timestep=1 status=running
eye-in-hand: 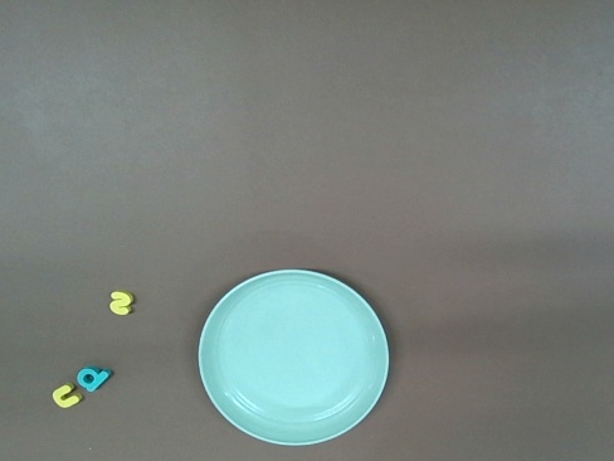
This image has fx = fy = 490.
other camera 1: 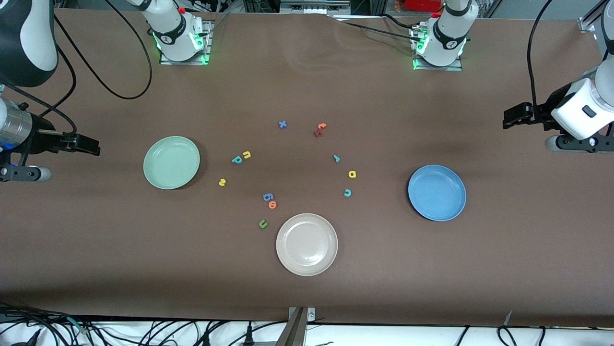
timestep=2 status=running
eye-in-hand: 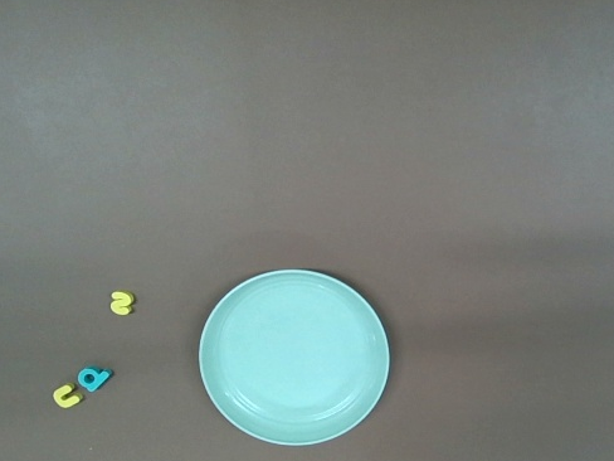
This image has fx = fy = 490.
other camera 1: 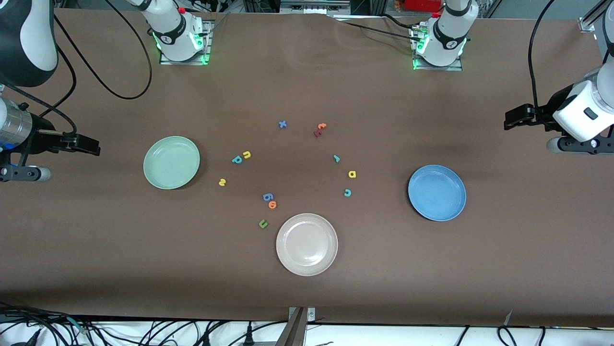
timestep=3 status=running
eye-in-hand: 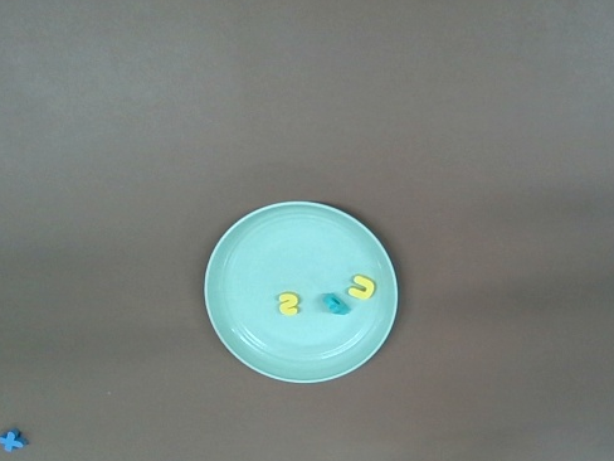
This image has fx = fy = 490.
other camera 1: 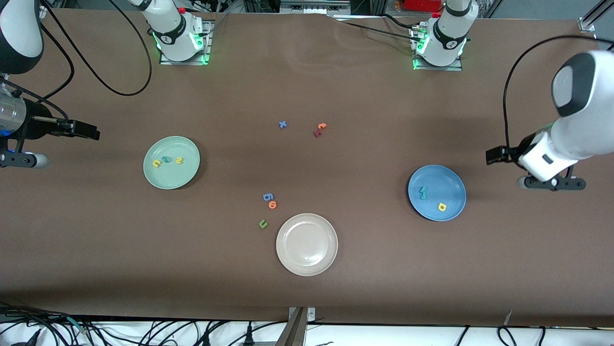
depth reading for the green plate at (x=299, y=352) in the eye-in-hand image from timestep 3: 21.4 inches
